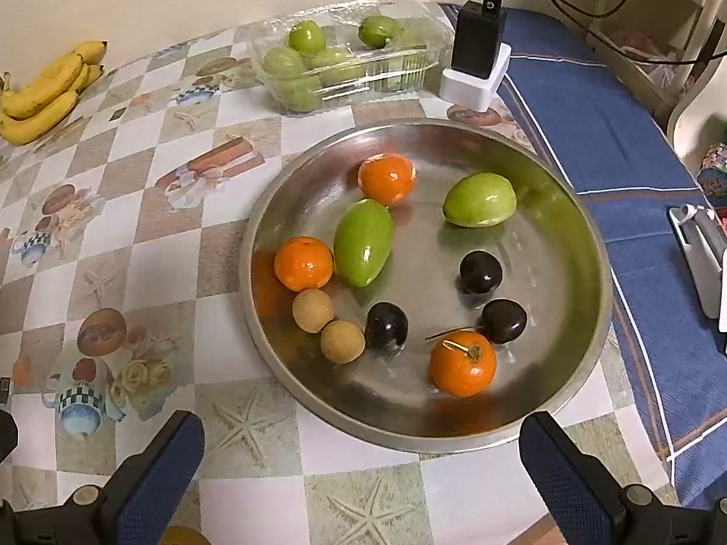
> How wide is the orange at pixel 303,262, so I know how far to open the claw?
3.6 cm
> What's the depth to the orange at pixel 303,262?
22.2 cm
